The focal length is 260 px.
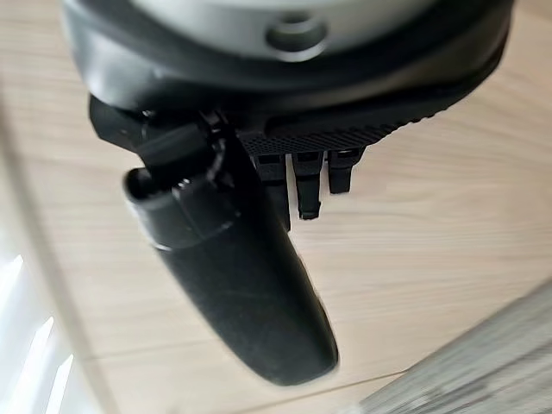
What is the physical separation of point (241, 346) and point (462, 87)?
0.262 ft

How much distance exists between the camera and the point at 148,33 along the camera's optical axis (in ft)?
0.136

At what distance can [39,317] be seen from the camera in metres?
0.215

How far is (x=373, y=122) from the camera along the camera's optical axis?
0.212 feet

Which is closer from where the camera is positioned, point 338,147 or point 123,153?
point 338,147

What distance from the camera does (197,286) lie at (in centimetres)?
6.0

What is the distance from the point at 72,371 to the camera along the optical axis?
0.265 meters

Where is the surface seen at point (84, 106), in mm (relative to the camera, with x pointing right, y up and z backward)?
(-96, 55, -132)

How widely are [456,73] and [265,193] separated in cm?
4.7

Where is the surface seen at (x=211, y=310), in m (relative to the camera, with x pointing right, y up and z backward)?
(-0.015, -0.023, -0.063)

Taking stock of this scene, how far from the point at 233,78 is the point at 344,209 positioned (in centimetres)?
16.4

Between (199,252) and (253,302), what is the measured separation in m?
0.018

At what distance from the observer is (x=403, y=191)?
196mm

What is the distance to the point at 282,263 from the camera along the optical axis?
0.205ft

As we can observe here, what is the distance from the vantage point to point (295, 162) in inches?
5.96

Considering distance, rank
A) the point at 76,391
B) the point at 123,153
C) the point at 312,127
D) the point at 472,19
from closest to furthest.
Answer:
the point at 472,19
the point at 312,127
the point at 123,153
the point at 76,391

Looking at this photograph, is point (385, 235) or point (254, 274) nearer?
point (254, 274)

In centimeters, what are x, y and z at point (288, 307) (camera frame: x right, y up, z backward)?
(0.4, -2.3, -6.5)

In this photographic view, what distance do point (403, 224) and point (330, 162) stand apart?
10.9cm

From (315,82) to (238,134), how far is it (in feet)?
0.075

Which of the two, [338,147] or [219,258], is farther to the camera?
[338,147]

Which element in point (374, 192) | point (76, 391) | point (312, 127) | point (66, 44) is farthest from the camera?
point (76, 391)

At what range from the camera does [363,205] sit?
199 millimetres
